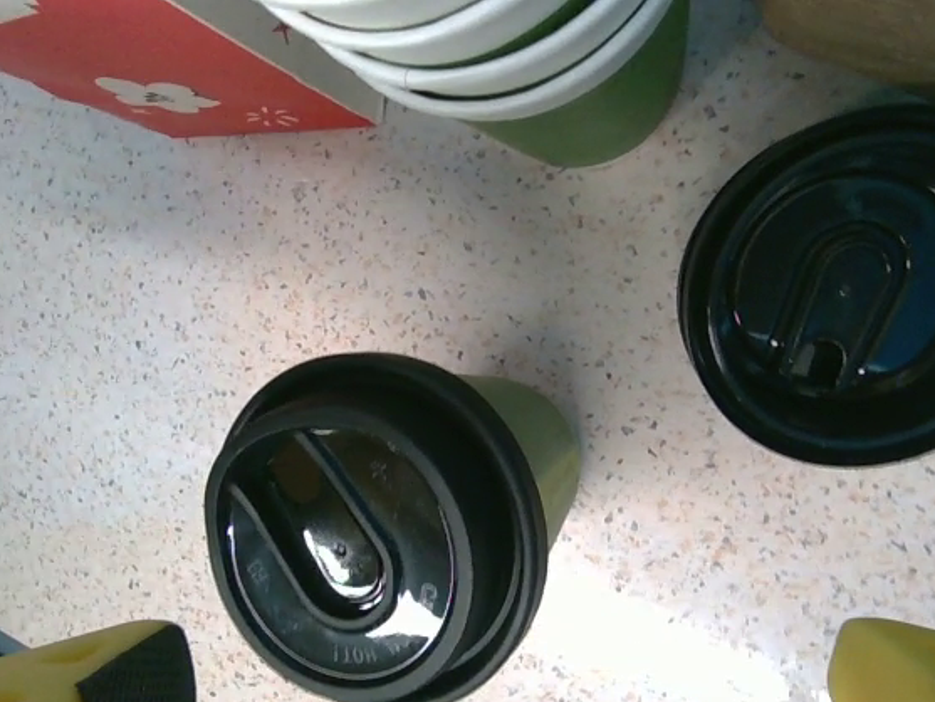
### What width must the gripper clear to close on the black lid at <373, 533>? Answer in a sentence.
I'd put it at 80 mm.

